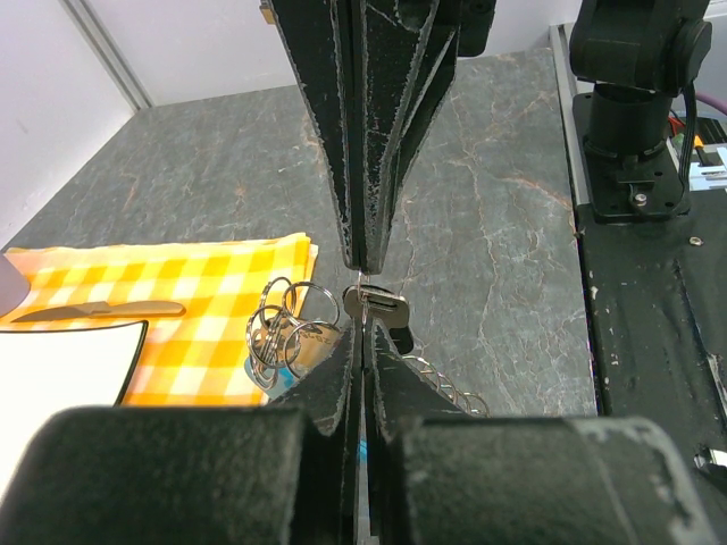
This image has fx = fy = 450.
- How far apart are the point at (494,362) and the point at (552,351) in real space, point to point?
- about 40 mm
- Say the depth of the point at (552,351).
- about 308 mm
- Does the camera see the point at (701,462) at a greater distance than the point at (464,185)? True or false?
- false
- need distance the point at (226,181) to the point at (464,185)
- about 299 mm
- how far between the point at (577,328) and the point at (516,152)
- about 222 mm
